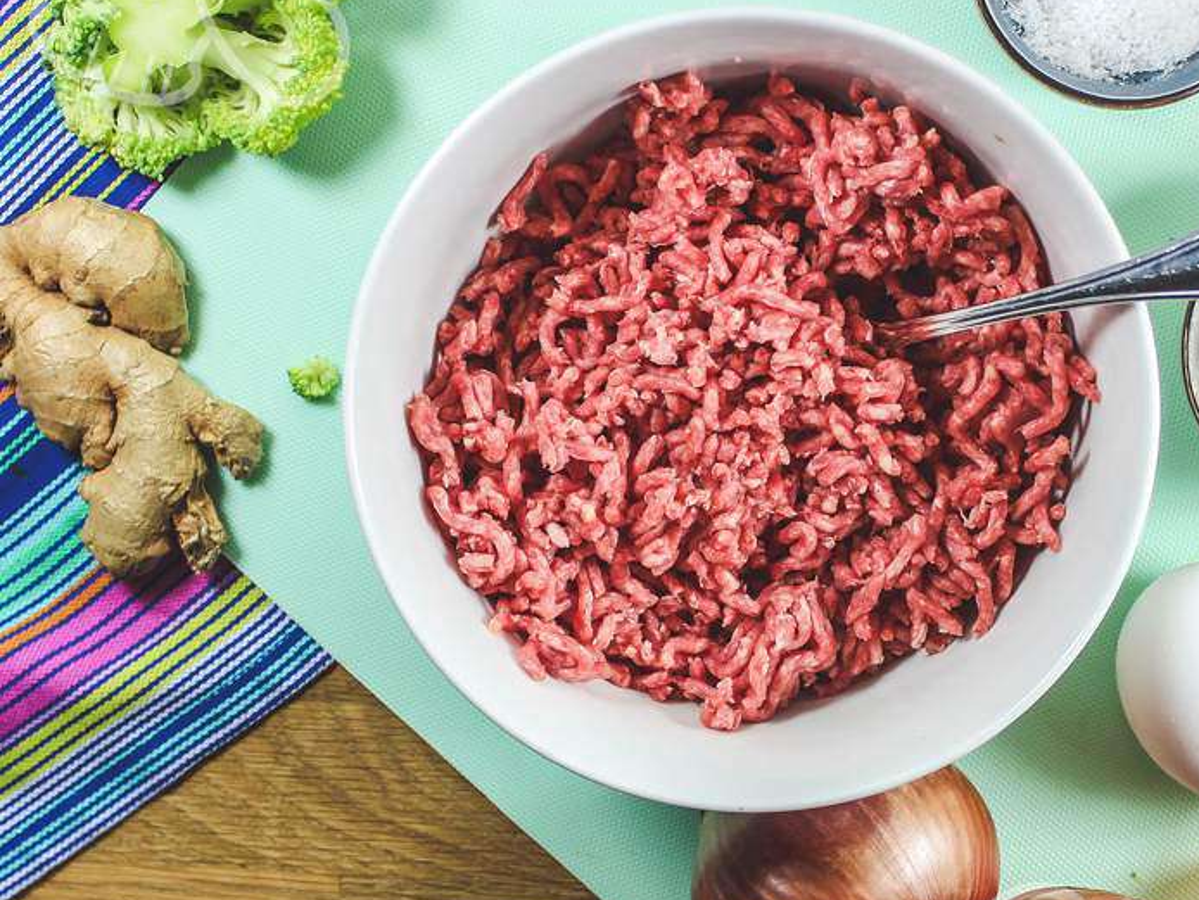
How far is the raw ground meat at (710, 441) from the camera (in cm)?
46.5
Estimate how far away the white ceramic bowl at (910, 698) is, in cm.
45.7
